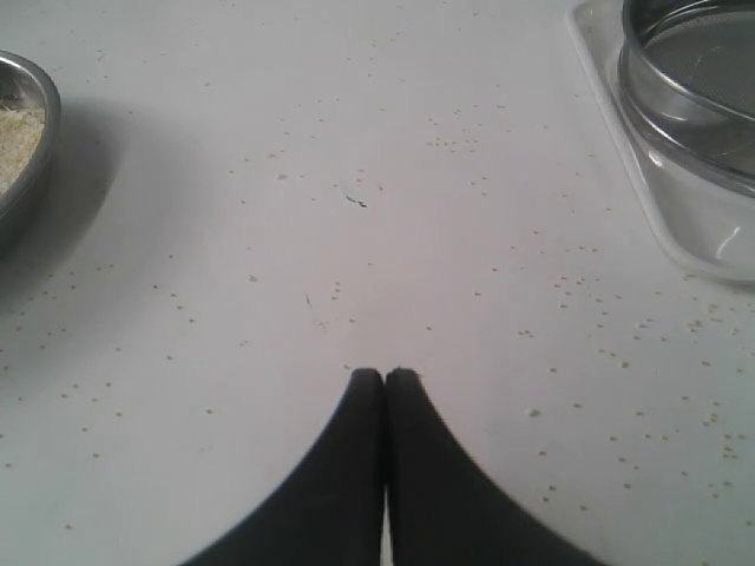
Depth aside, aligning with the steel bowl near [27, 87] needs a move of 218 mm to the left and 42 mm up.
The forward distance from the fingertips along the gripper's axis to the steel bowl near [27, 87] is 277 mm.
The approach-axis offset between the TCP and the sieve near [688, 52] is 308 mm.
Pointing the TCP at the sieve near [688, 52] means moving it in the image up.
Seen from the wrist camera, the sieve near [688, 52] is offset from the fingertips by 204 mm to the right.
